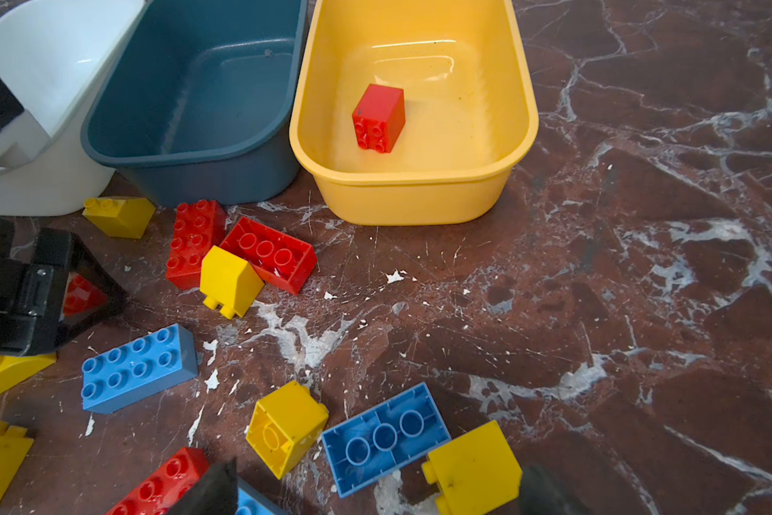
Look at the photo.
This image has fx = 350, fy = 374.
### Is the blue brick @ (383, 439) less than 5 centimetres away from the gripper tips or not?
No.

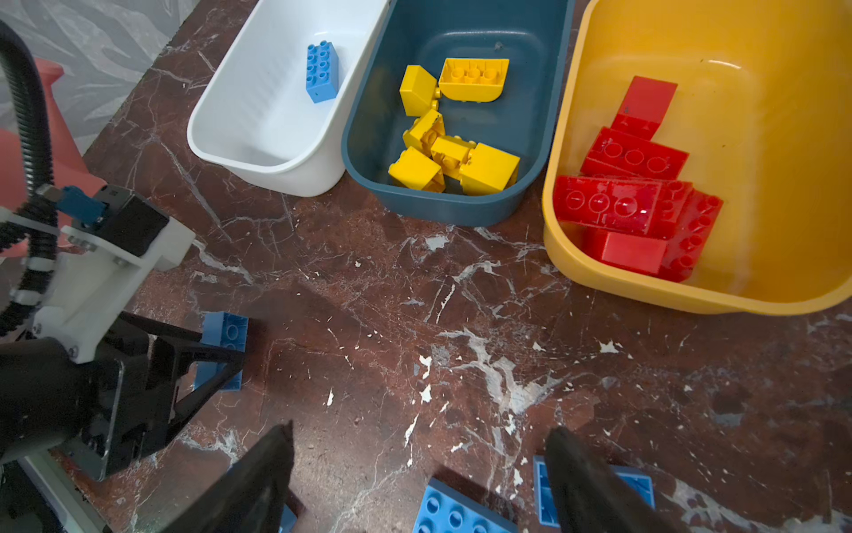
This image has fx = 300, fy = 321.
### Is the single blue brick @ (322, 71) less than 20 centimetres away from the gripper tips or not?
No.

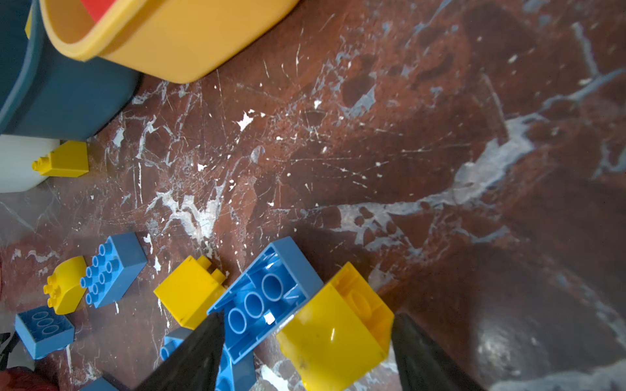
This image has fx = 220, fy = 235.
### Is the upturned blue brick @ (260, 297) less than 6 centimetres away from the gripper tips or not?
Yes.

